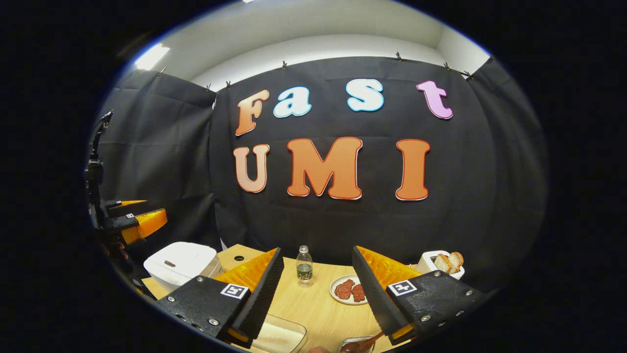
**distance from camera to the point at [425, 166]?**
approximately 23 inches

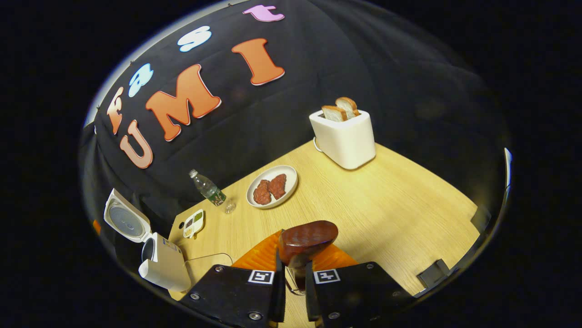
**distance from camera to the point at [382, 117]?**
approximately 25 inches

